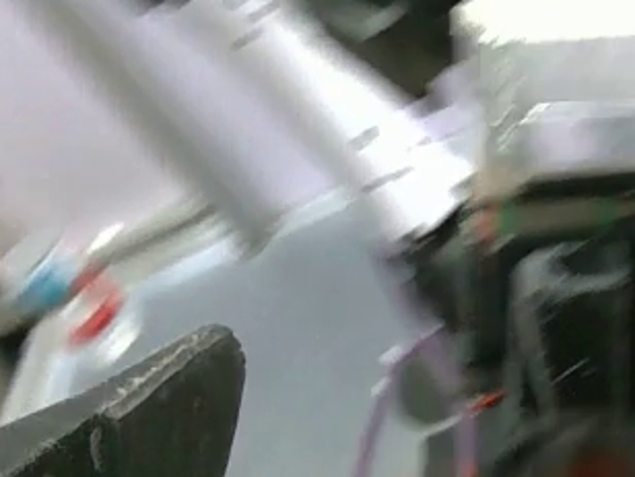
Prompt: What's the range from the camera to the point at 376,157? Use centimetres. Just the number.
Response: 52.8

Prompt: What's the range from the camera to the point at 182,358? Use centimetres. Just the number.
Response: 13.1

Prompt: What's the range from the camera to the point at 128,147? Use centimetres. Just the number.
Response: 102.3

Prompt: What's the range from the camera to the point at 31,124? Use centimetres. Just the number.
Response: 100.8

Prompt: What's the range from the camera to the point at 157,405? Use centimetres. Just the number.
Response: 12.0

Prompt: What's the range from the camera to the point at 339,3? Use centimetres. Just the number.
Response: 29.6

